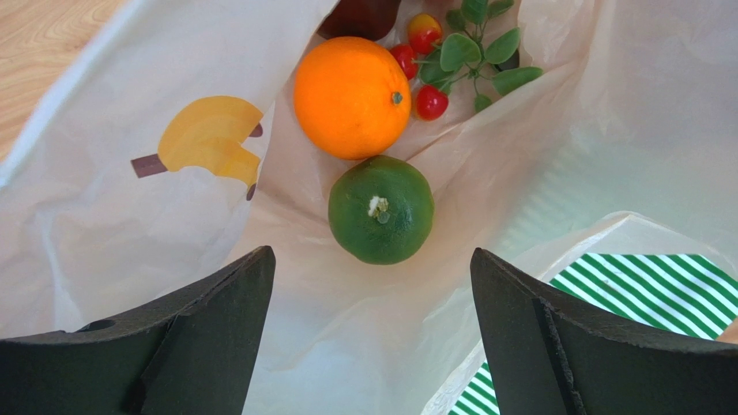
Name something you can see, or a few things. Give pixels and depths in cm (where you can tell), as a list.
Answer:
- round dark green fruit [381, 209]: 23.5 cm
- translucent whitish plastic bag [130, 225]
- round orange fruit [351, 97]: 21.5 cm

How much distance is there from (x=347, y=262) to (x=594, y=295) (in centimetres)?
19.3

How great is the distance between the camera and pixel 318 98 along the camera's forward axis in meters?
0.219

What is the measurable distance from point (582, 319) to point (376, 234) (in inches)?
6.50

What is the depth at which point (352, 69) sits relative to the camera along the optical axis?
213 millimetres

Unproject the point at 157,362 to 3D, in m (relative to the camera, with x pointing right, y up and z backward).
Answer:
(-0.040, -0.028, -0.069)

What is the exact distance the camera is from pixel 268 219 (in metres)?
0.298

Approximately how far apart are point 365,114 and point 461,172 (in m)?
0.103

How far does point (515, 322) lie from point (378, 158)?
6.46 inches

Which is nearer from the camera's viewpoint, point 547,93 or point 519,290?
point 519,290

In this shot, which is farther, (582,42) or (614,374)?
(582,42)

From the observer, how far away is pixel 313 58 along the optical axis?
22.0 cm

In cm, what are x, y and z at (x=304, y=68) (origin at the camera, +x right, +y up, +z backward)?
(-4.2, 8.5, -22.3)

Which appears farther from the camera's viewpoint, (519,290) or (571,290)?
(571,290)

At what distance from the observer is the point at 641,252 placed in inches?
11.02

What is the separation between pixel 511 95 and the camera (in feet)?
0.865

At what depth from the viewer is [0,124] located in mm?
297

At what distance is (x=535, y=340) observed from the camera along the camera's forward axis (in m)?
0.090
